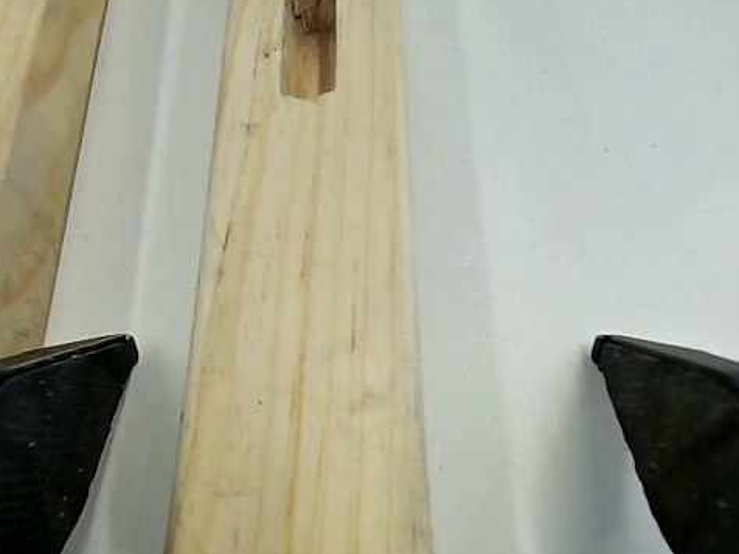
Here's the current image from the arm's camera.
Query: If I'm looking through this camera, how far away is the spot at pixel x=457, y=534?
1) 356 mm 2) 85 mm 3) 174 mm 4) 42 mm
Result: 2) 85 mm
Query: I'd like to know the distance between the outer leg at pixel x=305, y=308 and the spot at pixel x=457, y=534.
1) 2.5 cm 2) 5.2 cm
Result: 2) 5.2 cm
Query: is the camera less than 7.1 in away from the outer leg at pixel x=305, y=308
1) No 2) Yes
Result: 2) Yes
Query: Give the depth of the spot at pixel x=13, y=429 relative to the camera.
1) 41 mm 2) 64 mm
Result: 2) 64 mm
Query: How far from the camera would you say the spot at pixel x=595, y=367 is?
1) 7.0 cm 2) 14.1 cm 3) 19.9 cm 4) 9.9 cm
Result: 4) 9.9 cm
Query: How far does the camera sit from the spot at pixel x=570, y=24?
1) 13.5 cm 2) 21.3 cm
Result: 1) 13.5 cm
